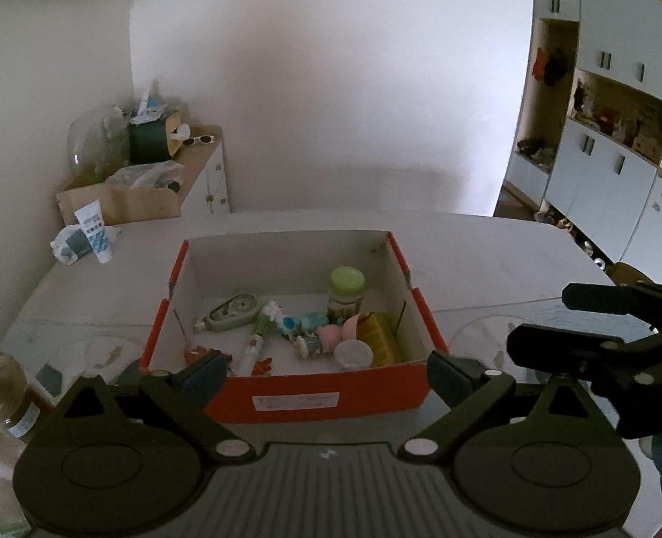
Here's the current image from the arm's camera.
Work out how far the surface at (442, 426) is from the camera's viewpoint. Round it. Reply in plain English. About 6 centimetres from the camera.
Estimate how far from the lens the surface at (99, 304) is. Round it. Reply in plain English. About 43 centimetres from the camera.
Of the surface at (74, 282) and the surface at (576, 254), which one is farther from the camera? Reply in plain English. The surface at (576, 254), by depth.
